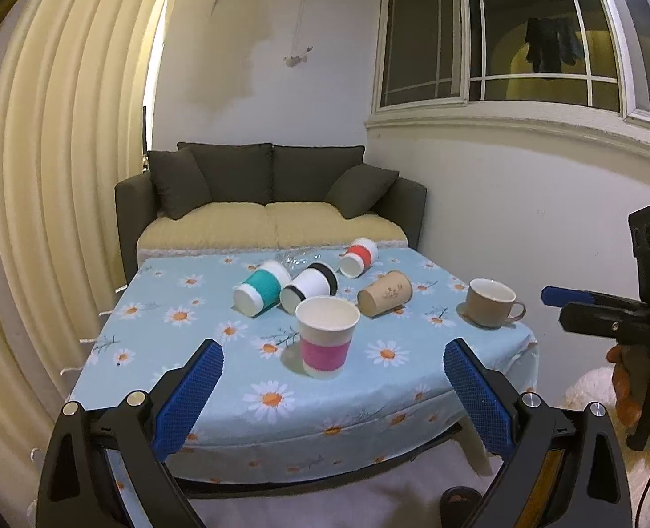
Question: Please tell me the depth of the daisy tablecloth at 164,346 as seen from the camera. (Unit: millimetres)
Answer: 349 mm

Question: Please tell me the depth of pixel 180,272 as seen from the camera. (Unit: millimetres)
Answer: 578 mm

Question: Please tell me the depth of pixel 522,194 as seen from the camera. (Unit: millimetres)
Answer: 700 mm

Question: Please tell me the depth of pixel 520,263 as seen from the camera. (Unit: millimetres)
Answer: 737 mm

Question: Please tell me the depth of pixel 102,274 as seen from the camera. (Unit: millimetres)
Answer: 944 mm

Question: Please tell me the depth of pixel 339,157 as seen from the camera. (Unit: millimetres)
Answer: 1480 mm

